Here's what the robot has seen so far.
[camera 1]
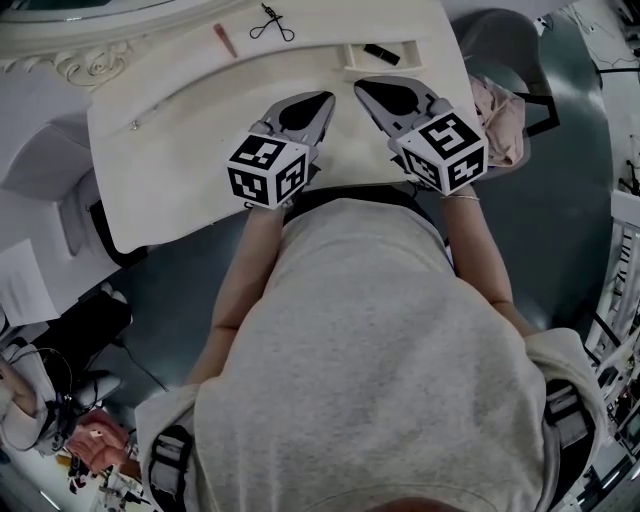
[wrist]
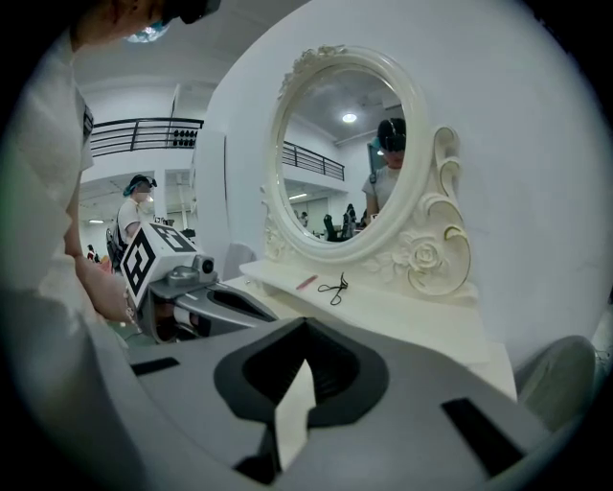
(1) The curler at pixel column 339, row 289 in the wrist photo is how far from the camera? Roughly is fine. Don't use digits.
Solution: Thirty-one centimetres
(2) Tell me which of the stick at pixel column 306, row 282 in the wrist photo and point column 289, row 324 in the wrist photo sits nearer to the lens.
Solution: Point column 289, row 324 in the wrist photo
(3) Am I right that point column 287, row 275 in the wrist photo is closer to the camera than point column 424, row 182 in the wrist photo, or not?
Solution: No
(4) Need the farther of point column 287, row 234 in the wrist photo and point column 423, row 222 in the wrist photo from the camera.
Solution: Point column 287, row 234 in the wrist photo
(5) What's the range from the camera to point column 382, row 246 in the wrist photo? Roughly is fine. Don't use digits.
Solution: Twenty-nine centimetres
